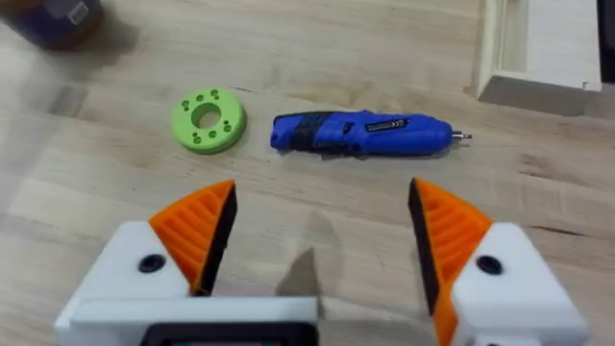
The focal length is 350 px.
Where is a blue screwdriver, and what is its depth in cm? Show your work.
Pixel: (357, 134)
Edge pixels: (272, 133), (462, 133)
Apparent size = 462 − 272 = 190 px
True size ≈ 22.1 cm
Distance from the camera = focal length × true size / apparent size = 350 × 22.1 / 190 = 40.7 cm
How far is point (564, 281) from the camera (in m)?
0.353
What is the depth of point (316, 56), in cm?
48.5
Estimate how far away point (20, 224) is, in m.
0.419
